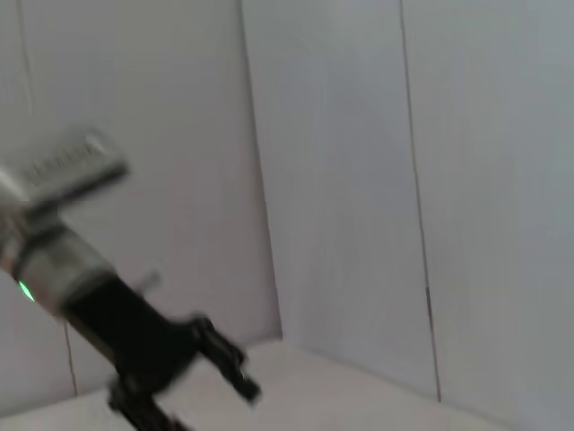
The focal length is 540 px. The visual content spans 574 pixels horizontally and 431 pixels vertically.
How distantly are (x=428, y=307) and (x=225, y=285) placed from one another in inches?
17.17

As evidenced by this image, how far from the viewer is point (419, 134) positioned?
2.167 ft

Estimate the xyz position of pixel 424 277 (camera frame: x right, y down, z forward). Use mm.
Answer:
(167, 77, 692)

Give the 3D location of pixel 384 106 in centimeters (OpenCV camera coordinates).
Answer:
(11.8, -14.3, 70.5)

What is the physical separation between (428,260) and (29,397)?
64.2cm

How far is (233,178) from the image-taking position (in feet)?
3.33

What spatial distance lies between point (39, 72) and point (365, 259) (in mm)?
577

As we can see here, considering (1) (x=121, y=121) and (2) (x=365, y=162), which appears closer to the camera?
(2) (x=365, y=162)

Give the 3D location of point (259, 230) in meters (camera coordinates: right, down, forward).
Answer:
(-0.064, 0.026, 1.044)

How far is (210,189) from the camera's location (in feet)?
3.26

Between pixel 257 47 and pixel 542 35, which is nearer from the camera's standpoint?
pixel 542 35

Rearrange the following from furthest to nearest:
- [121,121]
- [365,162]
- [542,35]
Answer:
[121,121] → [365,162] → [542,35]

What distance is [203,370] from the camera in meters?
0.94

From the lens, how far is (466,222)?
2.032 ft

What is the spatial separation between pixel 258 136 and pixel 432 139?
44.9 cm

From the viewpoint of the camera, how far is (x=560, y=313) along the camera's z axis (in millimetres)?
541

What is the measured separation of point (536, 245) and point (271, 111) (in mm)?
544

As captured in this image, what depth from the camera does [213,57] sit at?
0.99m

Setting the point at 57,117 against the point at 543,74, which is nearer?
the point at 543,74

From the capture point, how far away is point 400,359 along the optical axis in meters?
0.76

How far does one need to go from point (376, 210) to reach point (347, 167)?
0.08m

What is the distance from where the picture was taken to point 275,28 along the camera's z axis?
911mm

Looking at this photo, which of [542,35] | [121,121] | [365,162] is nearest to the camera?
[542,35]
